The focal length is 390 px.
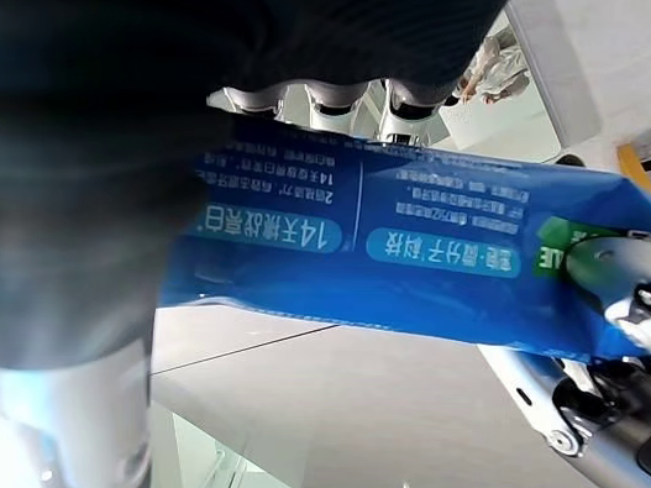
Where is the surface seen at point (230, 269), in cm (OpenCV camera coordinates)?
(-3.3, 0.9, 13.4)

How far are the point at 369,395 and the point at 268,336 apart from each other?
0.340 metres

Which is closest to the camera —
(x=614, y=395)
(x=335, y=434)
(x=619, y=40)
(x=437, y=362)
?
(x=614, y=395)

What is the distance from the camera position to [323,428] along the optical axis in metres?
1.243

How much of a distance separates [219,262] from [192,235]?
16 millimetres

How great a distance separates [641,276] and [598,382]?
11.3 cm

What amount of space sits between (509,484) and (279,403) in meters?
0.777

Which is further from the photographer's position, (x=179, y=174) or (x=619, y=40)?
(x=619, y=40)

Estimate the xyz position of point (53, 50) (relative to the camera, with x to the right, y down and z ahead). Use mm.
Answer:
(-31, -22, 45)

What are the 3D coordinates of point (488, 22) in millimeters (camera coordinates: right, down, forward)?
(33, -44, 86)

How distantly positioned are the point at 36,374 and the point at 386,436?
129.7cm

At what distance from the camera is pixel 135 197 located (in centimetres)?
5.9

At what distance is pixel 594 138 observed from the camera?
574 millimetres

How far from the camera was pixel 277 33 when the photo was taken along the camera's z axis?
0.072 m

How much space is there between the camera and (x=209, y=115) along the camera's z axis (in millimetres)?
66

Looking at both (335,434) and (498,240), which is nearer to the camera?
(498,240)

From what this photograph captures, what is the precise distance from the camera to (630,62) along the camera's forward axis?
507mm

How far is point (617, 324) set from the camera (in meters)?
0.097

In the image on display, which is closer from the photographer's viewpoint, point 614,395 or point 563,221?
point 563,221

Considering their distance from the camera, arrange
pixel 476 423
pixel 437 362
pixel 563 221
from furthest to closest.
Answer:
1. pixel 476 423
2. pixel 437 362
3. pixel 563 221

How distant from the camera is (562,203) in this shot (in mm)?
113

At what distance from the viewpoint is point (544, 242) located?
0.120 meters

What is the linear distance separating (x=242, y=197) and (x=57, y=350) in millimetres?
76
